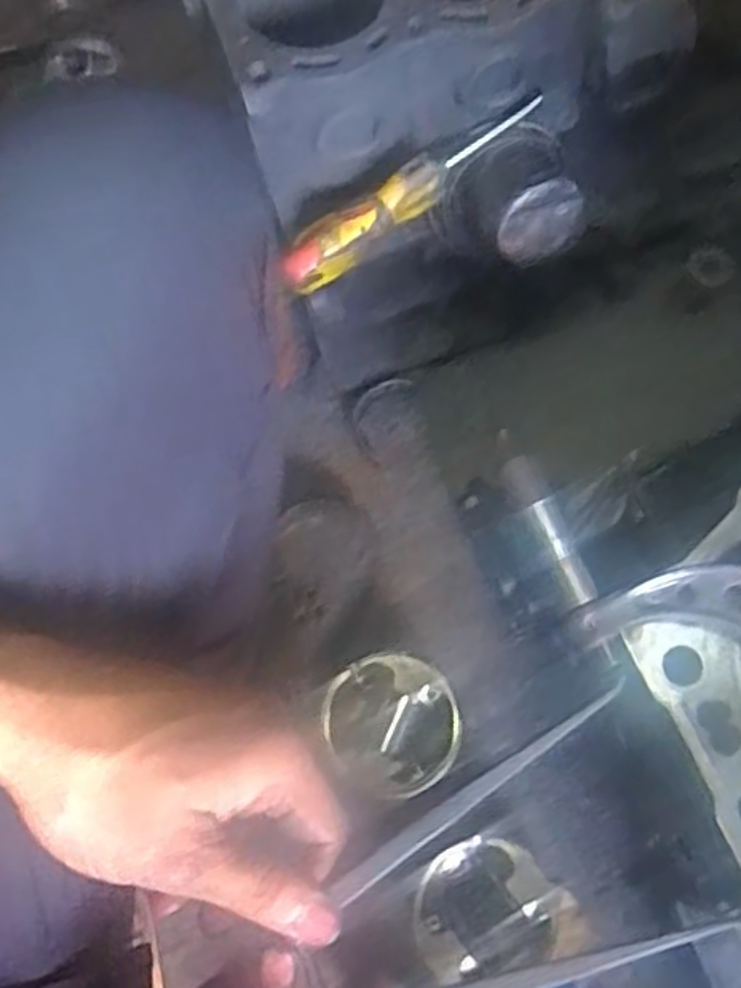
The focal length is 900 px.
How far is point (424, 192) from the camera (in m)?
0.55
